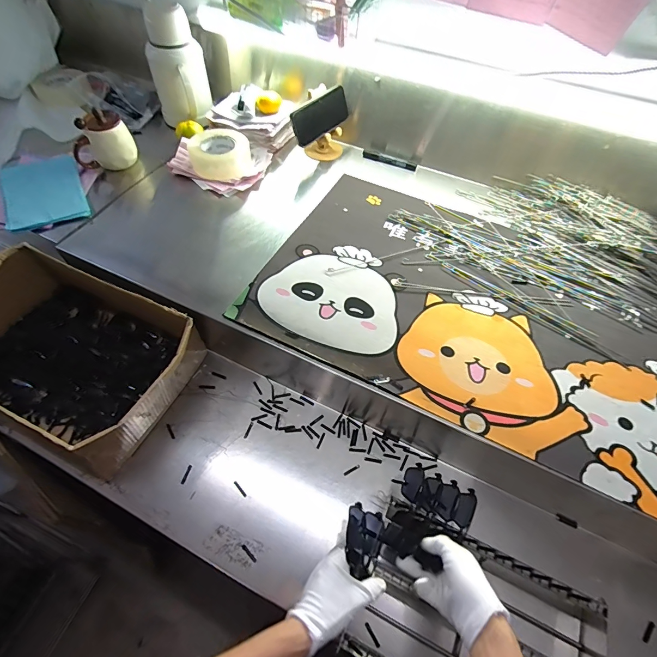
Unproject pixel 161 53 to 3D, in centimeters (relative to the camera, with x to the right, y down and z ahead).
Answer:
(-39.4, -65.0, 85.6)

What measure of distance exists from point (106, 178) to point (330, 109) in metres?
0.55

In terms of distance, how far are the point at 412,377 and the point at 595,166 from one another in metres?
0.65

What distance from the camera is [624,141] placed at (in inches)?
27.67

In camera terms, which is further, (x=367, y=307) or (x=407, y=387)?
(x=367, y=307)

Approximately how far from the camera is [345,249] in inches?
28.26

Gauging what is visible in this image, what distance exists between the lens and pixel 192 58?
2.836 feet

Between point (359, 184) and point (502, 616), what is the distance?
0.78 metres

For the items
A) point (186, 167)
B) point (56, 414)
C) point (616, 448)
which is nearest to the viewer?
point (616, 448)

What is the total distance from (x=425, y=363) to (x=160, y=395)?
0.43 meters

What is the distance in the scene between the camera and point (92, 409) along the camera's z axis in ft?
2.13

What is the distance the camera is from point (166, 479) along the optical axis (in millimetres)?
597

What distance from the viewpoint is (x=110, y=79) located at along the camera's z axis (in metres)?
0.97

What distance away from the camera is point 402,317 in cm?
62.8

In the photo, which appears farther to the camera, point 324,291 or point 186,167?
point 186,167

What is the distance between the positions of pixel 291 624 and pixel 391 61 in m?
1.02

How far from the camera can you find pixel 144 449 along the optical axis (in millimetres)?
625

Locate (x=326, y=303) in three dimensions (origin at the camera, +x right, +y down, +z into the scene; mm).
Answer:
(-3, -45, 640)

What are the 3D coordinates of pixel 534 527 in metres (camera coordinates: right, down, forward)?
(0.344, 0.332, 0.605)

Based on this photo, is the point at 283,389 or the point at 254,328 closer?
the point at 254,328

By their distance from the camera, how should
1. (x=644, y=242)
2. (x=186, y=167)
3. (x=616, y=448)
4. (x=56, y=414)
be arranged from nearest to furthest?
(x=616, y=448), (x=56, y=414), (x=644, y=242), (x=186, y=167)

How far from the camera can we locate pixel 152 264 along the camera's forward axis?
3.455ft

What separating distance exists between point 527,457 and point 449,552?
170 millimetres
